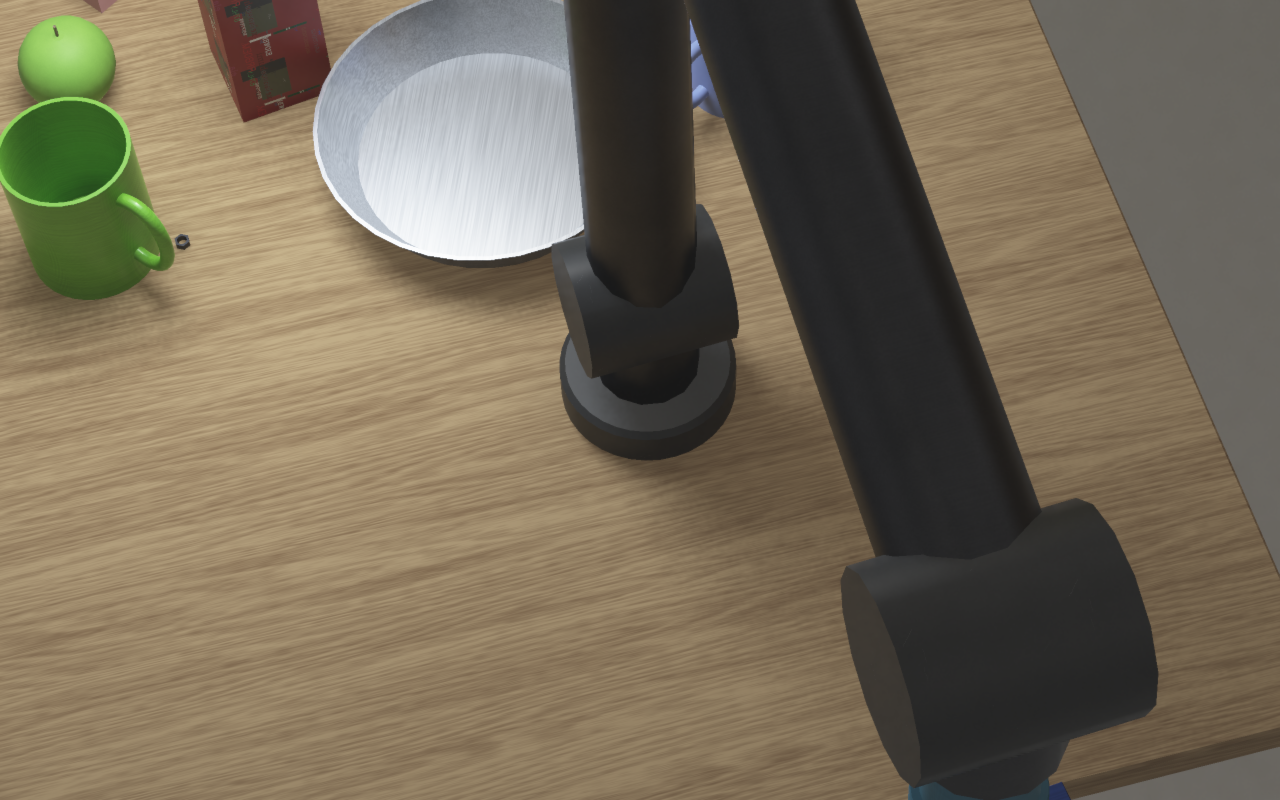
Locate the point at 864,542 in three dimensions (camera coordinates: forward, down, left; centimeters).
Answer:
(172.1, 9.3, -14.7)

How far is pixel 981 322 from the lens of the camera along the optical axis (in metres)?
1.808

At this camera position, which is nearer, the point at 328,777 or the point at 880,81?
the point at 880,81

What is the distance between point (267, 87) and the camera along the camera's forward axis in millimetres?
1893

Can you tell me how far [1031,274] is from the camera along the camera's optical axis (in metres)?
1.827

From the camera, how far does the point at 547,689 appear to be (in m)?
1.672

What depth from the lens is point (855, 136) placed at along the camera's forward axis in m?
1.066

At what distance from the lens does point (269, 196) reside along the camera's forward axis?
6.167 ft

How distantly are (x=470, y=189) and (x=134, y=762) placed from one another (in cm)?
47.9

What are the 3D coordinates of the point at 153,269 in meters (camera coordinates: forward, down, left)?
(1.818, -0.090, 0.336)

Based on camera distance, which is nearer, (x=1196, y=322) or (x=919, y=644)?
(x=919, y=644)

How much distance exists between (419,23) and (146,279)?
274 millimetres

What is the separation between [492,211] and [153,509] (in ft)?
1.055

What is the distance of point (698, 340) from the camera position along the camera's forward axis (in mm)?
1670

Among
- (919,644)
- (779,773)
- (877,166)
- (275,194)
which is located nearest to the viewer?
(919,644)

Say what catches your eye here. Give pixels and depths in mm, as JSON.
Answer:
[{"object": "pan", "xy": [456, 131], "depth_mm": 1900}]

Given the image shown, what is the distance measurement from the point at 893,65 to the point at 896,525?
3.102 feet

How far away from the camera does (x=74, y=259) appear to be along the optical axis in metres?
1.795
